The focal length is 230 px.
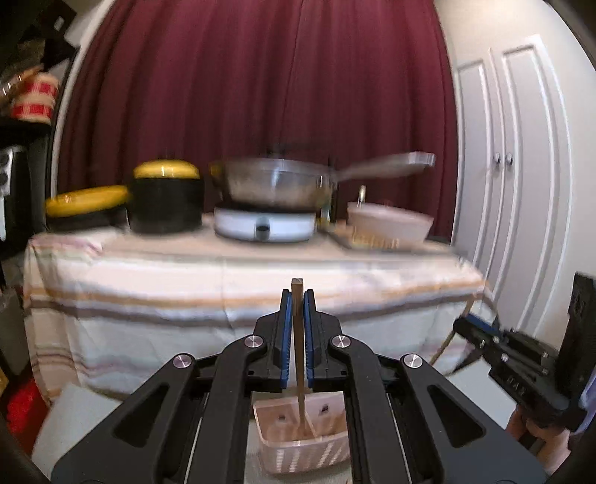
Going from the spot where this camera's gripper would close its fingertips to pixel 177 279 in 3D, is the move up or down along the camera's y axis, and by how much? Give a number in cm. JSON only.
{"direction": "down", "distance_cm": 3.0}

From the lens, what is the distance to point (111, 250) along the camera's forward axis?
1.172 feet

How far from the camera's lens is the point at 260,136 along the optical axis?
2.647 ft

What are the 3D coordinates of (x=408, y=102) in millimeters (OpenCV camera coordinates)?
(502, -631, 817)

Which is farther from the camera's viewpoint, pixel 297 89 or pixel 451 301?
pixel 297 89

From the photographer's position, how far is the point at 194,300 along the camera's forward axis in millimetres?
333

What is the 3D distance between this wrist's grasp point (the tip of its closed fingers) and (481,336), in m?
0.16

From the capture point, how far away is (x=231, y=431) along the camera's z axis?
0.04 m

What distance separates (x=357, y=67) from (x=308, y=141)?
0.43 m

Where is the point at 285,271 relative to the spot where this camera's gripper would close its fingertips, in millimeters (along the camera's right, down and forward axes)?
(-23, 21, 279)

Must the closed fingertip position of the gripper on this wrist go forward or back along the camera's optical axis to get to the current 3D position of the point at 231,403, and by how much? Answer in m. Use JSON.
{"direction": "back", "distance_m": 0.080}

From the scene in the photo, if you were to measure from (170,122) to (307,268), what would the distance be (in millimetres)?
758

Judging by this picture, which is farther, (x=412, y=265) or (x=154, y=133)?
(x=154, y=133)

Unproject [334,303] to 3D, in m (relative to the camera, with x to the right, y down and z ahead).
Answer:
(0.061, 0.107, 0.377)

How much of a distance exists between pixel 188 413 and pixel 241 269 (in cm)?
35.2

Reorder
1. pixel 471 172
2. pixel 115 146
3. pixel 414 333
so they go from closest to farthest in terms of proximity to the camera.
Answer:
pixel 414 333 < pixel 115 146 < pixel 471 172

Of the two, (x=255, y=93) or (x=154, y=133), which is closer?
(x=154, y=133)

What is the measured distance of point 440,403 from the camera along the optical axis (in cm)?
4.9

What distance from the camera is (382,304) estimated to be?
39.1 centimetres

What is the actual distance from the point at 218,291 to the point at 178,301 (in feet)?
0.23

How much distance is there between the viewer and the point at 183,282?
13.69 inches

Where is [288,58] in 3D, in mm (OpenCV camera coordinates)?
(-36, -701, 676)

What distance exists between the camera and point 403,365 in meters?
0.06

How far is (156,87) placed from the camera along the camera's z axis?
607mm

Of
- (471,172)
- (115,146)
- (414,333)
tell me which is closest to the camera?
(414,333)

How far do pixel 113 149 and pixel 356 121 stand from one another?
0.99 m

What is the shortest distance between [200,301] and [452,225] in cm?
100.4
